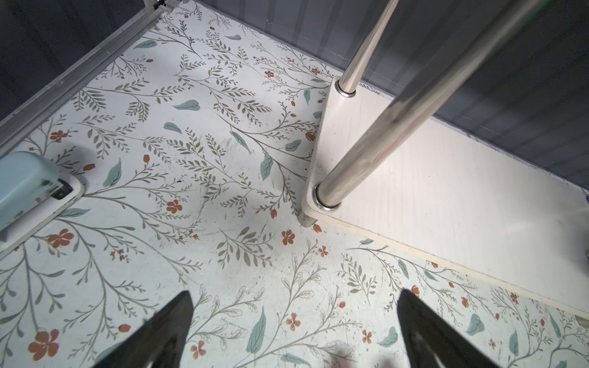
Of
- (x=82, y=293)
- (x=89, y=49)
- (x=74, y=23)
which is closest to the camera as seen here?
(x=82, y=293)

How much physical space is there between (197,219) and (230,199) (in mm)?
40

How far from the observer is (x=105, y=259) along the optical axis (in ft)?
0.613

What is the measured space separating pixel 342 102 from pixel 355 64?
4.2 centimetres

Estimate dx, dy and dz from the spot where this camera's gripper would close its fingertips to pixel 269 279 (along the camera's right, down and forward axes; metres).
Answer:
(-0.027, 0.044, 0.124)

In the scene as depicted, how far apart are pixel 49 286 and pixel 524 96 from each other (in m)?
0.729

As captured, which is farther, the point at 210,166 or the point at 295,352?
the point at 210,166

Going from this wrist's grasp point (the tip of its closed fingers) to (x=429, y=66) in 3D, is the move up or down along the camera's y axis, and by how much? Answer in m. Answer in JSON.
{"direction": "up", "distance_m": 0.100}

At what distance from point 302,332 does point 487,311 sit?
0.859 feet

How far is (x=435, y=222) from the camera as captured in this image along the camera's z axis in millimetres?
229

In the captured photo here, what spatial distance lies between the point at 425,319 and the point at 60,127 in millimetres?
349

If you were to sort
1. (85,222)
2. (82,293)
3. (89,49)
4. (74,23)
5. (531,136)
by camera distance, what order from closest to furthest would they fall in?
1. (82,293)
2. (85,222)
3. (74,23)
4. (89,49)
5. (531,136)

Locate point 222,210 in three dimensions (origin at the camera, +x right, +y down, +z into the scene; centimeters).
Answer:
(-8.2, 2.8, 23.4)

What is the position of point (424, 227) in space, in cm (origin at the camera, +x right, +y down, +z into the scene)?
(13.9, 4.3, 22.2)

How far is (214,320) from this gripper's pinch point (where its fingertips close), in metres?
0.139

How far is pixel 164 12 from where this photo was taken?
343 millimetres

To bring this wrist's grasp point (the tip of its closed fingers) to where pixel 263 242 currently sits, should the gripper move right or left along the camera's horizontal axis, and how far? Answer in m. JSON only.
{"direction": "left", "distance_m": 0.034}

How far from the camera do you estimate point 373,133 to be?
4.87 inches

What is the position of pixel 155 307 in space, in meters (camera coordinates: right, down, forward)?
(-0.124, 0.102, 0.183)

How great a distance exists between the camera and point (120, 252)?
19.2 cm

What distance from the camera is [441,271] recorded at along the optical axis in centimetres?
28.3

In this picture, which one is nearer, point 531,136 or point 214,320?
point 214,320

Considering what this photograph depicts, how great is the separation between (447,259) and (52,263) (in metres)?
0.365

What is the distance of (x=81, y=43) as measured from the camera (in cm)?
30.8

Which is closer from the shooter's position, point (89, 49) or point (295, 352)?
point (295, 352)

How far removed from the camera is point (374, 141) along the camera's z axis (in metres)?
0.125

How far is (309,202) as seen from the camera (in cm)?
19.6
